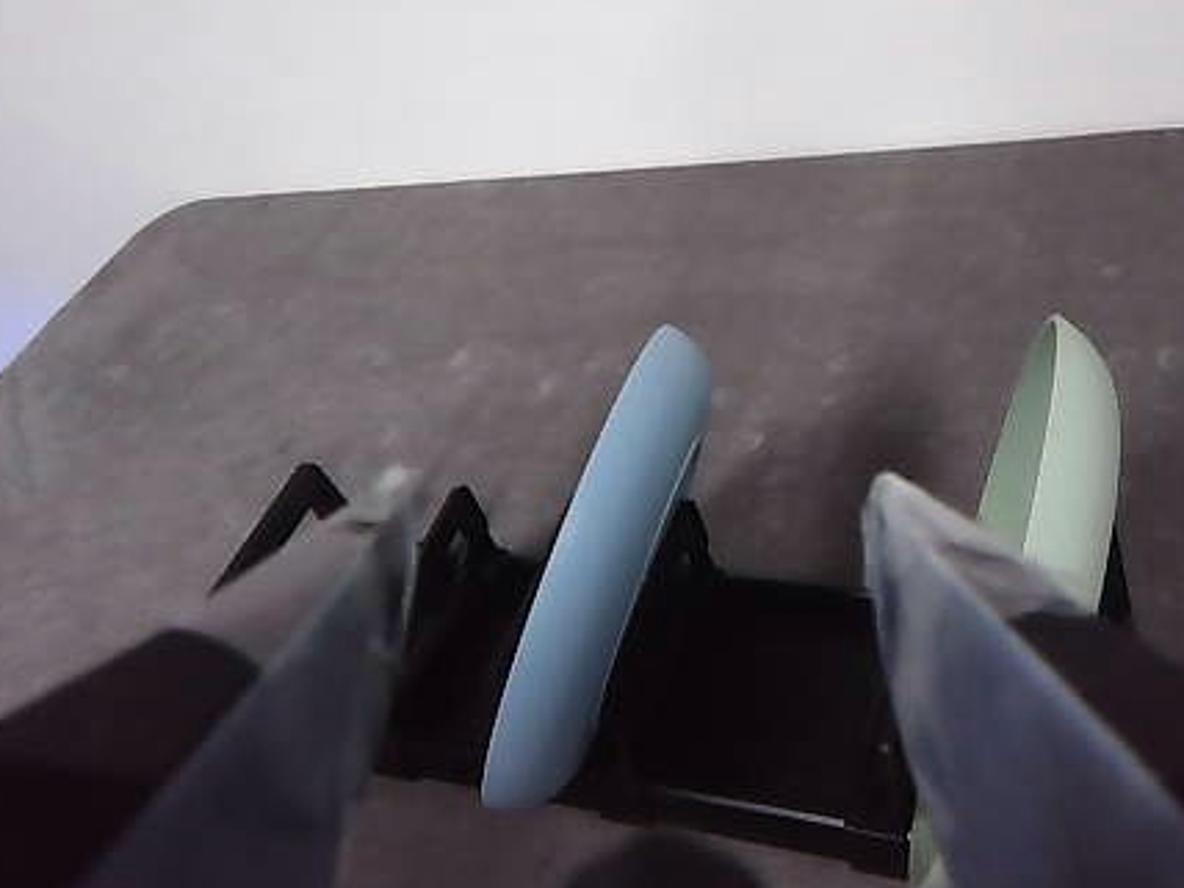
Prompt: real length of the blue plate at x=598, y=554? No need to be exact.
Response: 0.18 m

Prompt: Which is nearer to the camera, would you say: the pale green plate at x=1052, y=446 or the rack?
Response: The pale green plate

